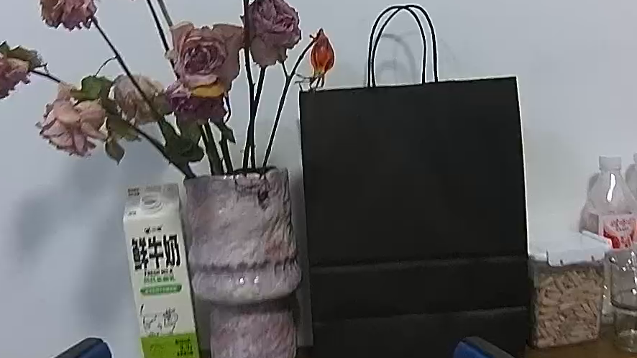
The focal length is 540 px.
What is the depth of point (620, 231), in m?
0.62
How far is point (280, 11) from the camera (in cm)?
52.8
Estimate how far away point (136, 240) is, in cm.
65.6
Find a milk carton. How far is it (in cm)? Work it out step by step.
Position in the image: (157, 259)
Edge pixels: (131, 281), (188, 274)
Size in pixels = √((188 − 131)² + (281 − 274)²) = 57 px
Physical size ≈ 7.4 cm
Depth = focal length × physical size / size in pixels = 540 × 7.4 / 57 = 70.1 cm
